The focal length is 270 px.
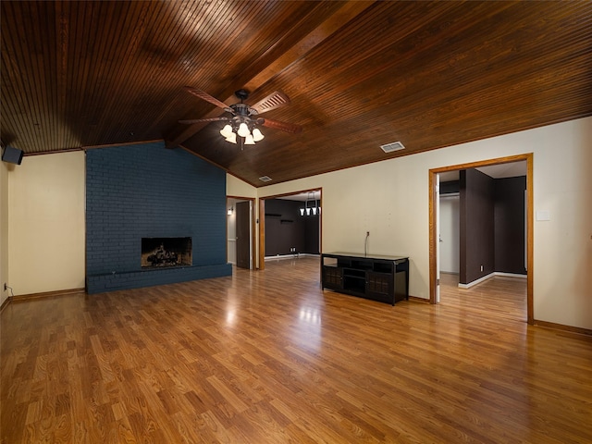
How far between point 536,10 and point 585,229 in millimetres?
2590

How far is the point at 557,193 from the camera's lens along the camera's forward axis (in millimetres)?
3471

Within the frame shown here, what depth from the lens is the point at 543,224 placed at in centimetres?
357

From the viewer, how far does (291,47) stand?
8.99 feet

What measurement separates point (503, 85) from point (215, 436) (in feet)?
14.0

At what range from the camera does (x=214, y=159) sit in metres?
7.34

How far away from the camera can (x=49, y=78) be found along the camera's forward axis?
2826 mm

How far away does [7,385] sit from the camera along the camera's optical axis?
2250 millimetres

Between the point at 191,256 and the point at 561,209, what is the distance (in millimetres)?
7148

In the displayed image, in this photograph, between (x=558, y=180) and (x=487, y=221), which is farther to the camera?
(x=487, y=221)

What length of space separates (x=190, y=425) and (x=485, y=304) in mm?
4746

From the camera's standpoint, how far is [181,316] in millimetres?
4031

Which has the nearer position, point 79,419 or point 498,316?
point 79,419

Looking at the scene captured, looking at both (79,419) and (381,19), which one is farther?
(381,19)

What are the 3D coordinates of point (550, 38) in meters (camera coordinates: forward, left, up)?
(2.44, -2.27, 1.63)

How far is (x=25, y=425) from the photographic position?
179 cm

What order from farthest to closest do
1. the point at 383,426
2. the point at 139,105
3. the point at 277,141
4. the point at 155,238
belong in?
the point at 155,238 → the point at 277,141 → the point at 139,105 → the point at 383,426

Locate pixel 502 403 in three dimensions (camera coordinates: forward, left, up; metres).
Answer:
(2.00, -1.51, -1.32)

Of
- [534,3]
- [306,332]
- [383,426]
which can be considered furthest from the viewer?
[306,332]

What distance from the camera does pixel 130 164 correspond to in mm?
6203

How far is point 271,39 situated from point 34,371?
3849 millimetres

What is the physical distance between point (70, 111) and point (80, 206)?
265cm

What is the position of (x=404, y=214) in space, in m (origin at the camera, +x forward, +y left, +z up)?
(5.00, -1.98, 0.14)
